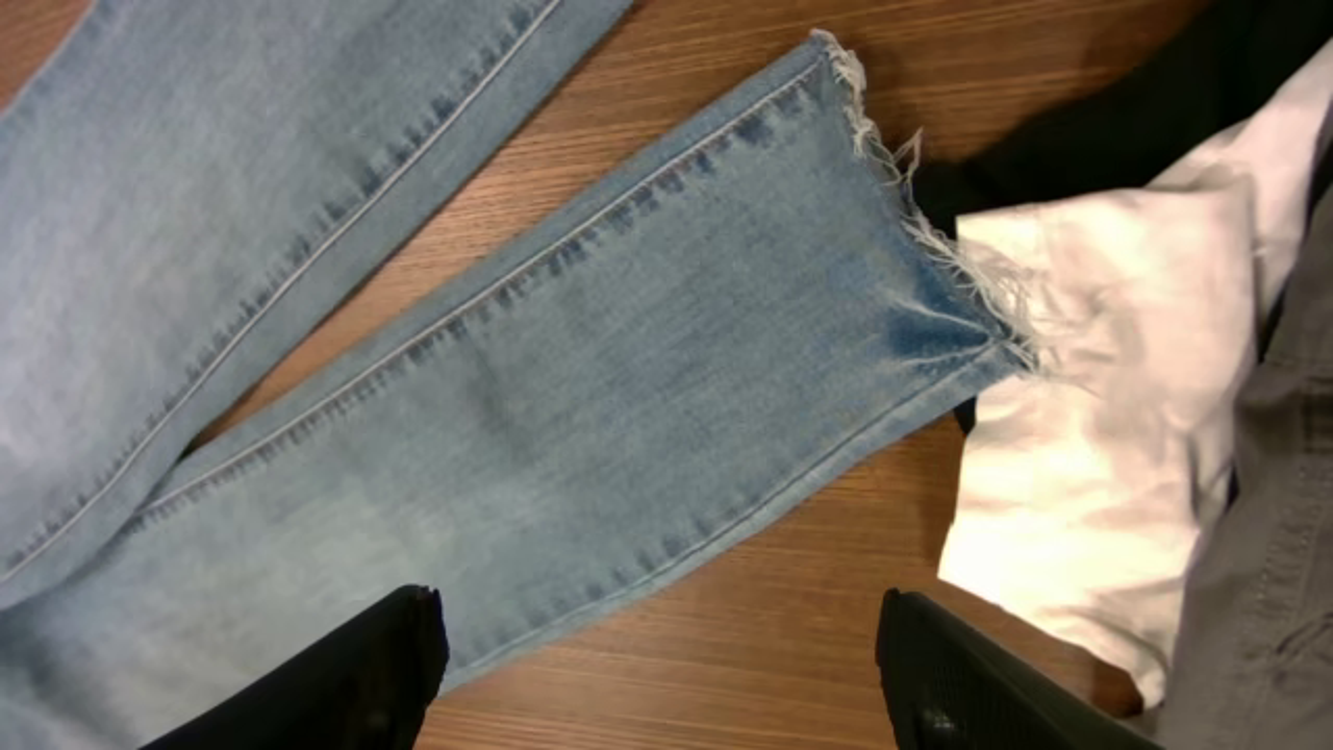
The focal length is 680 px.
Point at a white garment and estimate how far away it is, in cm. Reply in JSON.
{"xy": [1146, 269], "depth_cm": 19.7}
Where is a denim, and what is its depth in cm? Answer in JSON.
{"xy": [242, 136], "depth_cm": 29.2}
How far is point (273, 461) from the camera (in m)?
0.343
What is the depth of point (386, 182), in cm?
27.9
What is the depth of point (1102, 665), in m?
0.256
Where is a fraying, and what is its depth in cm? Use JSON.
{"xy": [988, 278], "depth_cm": 20.9}
